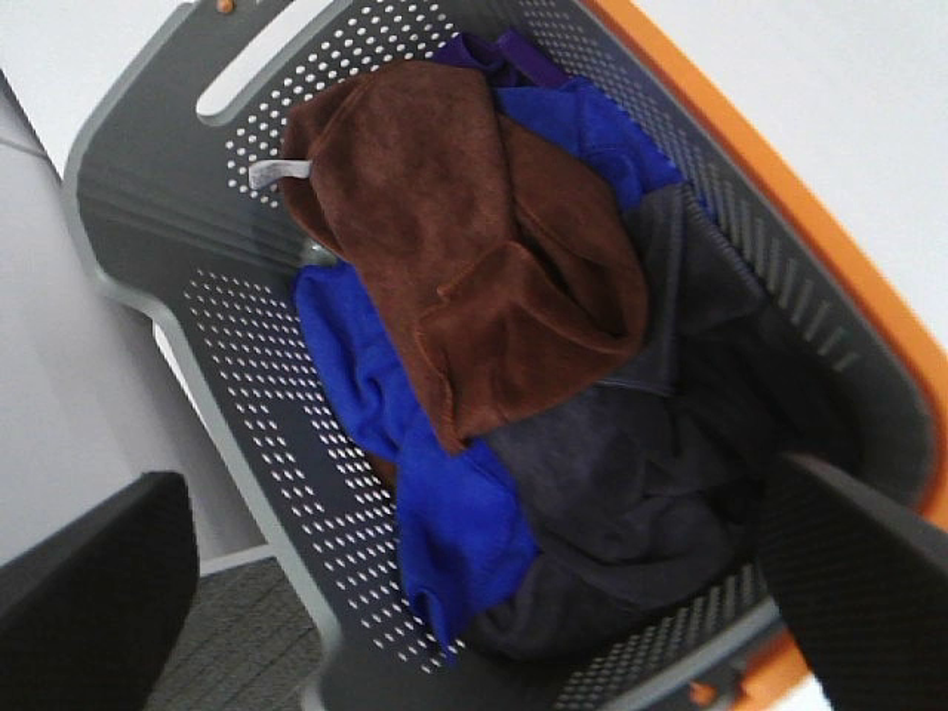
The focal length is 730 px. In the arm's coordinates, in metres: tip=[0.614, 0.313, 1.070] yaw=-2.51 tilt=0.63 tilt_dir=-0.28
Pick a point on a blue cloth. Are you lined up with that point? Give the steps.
Blue cloth: at (573, 114)
Going straight down, the gripper lands at: (680, 448)
Offset right in the image ≈ -0.054 m
Offset up in the image ≈ 0.185 m
Image right, in the arm's axes = (cos(yaw), sin(yaw)) = (cos(-2.51), sin(-2.51)) = (-0.807, -0.590)
Image up, in the arm's axes = (-sin(yaw), cos(yaw)) = (0.590, -0.807)
Move = offset right * image right + offset up * image up = -0.054 * (-0.807, -0.590) + 0.185 * (0.590, -0.807) = (0.153, -0.117) m
Target = tip + move = (0.614, 0.313) + (0.153, -0.117) = (0.767, 0.196) m
Length of the move = sqrt(0.153^2 + (-0.117)^2) = 0.193 m
Lined up (within 0.02 m)? 0.193 >= 0.02, so no
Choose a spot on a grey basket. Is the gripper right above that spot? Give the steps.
Grey basket: at (193, 248)
Going straight down, the gripper lands at: (680, 448)
Offset right in the image ≈ -0.277 m
Offset up in the image ≈ 0.113 m
Image right, in the arm's axes = (cos(yaw), sin(yaw)) = (cos(-2.51), sin(-2.51)) = (-0.807, -0.590)
Image up, in the arm's axes = (-sin(yaw), cos(yaw)) = (0.590, -0.807)
Move = offset right * image right + offset up * image up = -0.277 * (-0.807, -0.590) + 0.113 * (0.590, -0.807) = (0.290, 0.072) m
Target = tip + move = (0.614, 0.313) + (0.290, 0.072) = (0.904, 0.385) m
Length of the move = sqrt(0.290^2 + 0.072^2) = 0.299 m
Lined up (within 0.02 m)? 0.299 >= 0.02, so no
